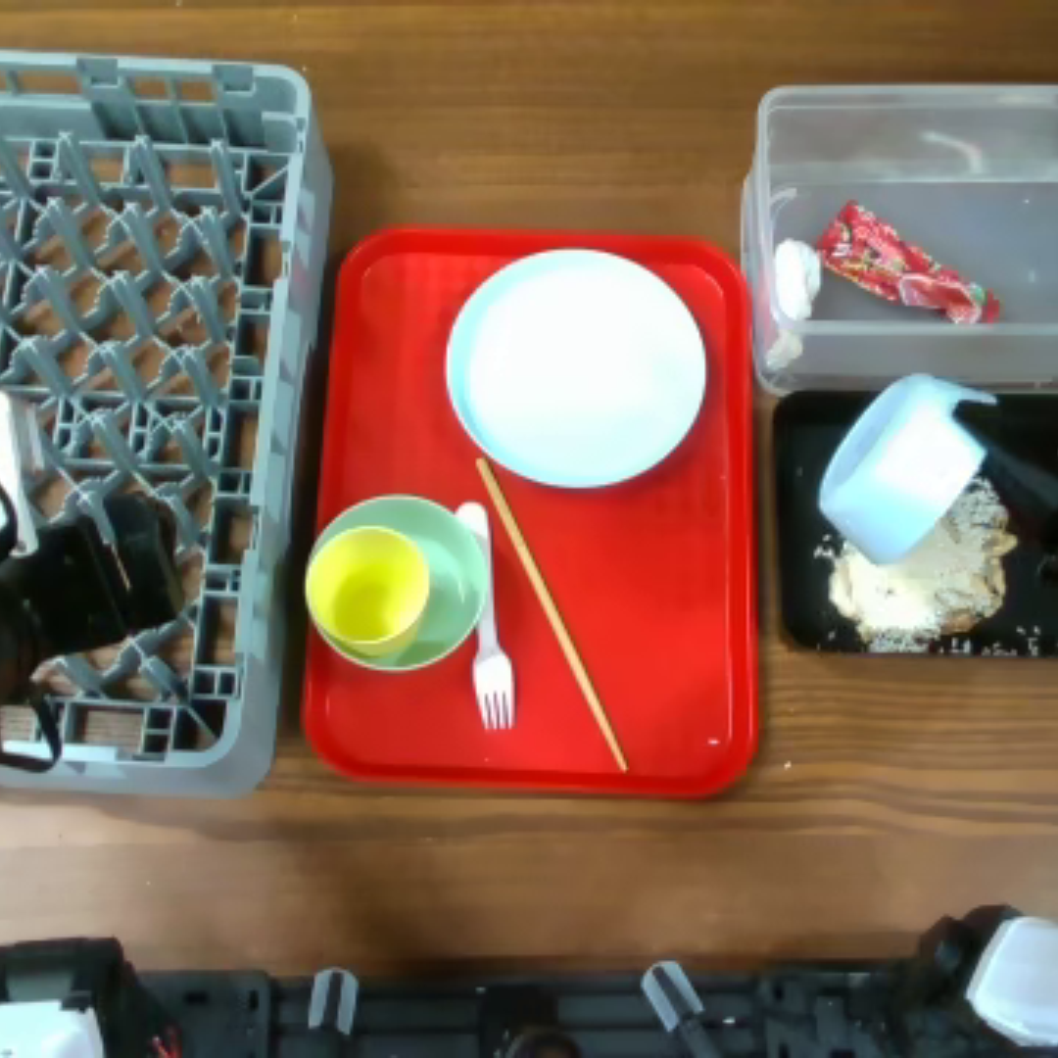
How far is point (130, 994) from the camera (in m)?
0.704
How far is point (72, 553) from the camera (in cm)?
63.8
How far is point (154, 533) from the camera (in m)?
0.659
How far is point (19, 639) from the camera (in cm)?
59.5
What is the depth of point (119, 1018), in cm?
69.5
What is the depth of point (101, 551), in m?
0.641
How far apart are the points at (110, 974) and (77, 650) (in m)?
0.177
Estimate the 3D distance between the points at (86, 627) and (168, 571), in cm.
4.7
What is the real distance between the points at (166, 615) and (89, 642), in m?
0.039
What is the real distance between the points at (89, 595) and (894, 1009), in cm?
48.9
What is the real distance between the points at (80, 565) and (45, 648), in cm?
4.3
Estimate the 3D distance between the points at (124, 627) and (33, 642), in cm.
5.1
